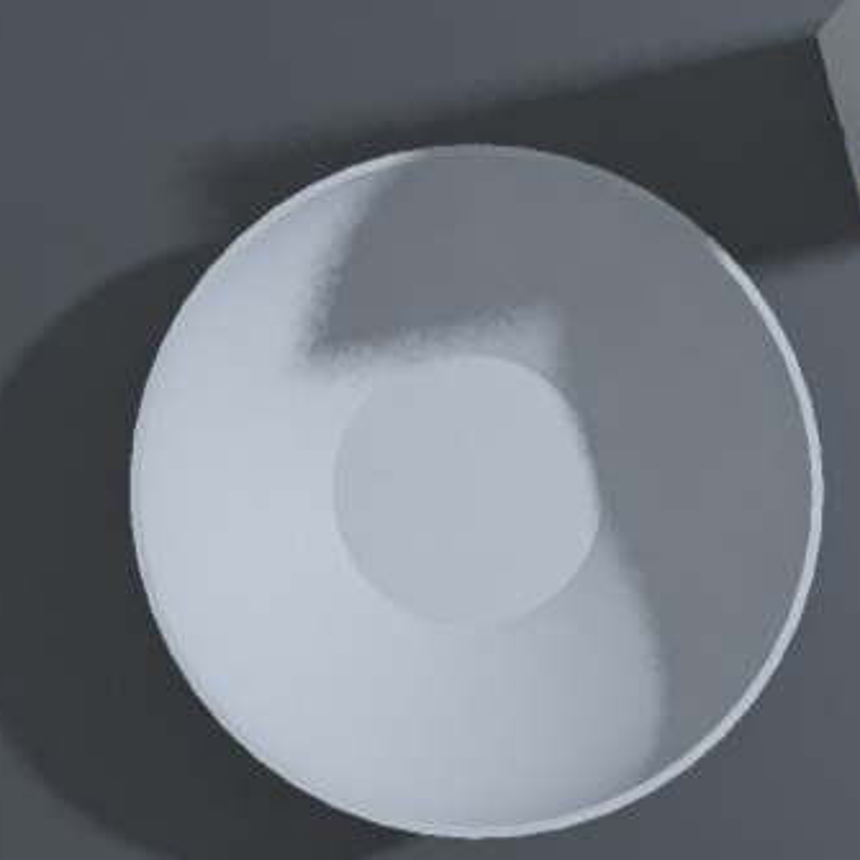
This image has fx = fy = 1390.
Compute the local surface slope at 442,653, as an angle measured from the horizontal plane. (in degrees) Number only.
30
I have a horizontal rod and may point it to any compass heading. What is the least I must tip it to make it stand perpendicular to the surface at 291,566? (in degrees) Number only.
57
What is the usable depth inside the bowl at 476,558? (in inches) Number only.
1.3
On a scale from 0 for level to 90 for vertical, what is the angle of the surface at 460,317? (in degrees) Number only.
31
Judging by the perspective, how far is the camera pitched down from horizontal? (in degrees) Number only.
85
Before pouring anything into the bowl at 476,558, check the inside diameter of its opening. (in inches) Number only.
5.2
